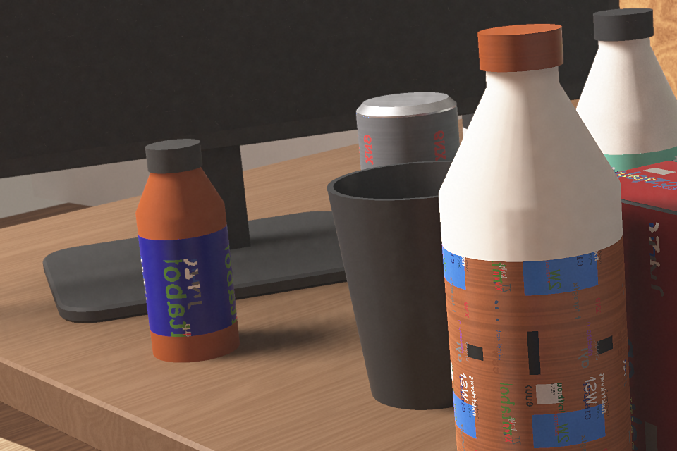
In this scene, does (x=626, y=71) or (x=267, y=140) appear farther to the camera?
(x=267, y=140)

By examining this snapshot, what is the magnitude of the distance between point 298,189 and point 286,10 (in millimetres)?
277

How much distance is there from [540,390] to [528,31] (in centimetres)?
12.8

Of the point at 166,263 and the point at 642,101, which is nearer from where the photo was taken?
the point at 642,101

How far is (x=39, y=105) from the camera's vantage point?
0.915 m

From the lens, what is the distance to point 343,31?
960 mm

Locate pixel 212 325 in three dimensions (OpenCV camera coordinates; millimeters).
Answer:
(-69, 55, 784)

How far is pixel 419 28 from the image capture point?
0.975 meters

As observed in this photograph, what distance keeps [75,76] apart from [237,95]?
0.349 ft

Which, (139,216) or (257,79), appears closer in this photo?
(139,216)

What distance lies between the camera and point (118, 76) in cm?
92.5

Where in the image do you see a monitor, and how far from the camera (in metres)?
(229, 99), 0.948 metres

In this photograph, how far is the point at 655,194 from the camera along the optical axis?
0.554 metres

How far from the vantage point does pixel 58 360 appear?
80.9 cm

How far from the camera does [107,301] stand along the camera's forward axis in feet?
2.894

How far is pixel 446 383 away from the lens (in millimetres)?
680

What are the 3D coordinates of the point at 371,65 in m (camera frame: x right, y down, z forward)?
(0.022, -0.108, 0.971)

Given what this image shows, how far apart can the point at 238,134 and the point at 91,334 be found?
0.181 m
